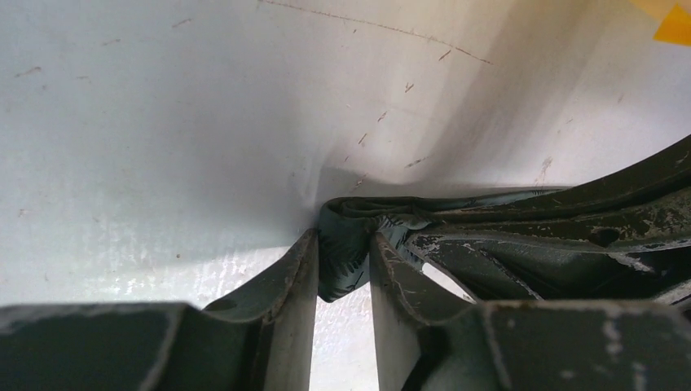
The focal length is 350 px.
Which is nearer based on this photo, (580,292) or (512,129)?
(580,292)

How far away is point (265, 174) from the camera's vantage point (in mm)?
124

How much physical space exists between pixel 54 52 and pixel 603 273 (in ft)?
0.60

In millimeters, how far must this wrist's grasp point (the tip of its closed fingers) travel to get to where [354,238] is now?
7

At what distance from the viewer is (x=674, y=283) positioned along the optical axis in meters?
0.11

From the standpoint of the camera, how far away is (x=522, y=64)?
0.17 metres

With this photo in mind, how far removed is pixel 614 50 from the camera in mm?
201

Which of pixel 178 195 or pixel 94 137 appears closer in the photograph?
pixel 94 137

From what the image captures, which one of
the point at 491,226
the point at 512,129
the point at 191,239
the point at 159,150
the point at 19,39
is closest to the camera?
the point at 19,39

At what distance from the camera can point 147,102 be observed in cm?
9.3

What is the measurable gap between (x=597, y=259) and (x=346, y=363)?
0.547ft

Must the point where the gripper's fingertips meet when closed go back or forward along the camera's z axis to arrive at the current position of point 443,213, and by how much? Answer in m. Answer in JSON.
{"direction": "forward", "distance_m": 0.022}

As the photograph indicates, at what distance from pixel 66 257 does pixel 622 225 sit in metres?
0.18

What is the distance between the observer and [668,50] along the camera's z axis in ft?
0.78

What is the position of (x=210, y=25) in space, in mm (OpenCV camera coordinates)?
(-36, -45, 91)

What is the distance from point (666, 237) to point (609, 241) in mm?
15

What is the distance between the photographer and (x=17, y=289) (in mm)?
101

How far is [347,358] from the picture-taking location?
232mm

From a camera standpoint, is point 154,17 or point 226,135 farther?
point 226,135

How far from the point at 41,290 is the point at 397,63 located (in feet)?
0.45

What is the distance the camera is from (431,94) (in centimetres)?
14.5

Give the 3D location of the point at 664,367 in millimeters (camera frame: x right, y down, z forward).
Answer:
(28, 15, 30)

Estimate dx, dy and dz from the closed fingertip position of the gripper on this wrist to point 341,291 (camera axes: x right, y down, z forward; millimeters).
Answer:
(0, 24, 6)

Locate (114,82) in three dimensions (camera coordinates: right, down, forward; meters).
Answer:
(-0.059, -0.028, 0.087)

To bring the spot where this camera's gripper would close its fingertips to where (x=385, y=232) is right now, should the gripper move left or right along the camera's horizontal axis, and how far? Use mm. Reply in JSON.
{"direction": "right", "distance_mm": 19}

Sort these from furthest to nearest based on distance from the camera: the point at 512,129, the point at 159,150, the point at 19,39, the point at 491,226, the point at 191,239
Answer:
the point at 512,129
the point at 491,226
the point at 191,239
the point at 159,150
the point at 19,39

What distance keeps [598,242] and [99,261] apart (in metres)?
0.17
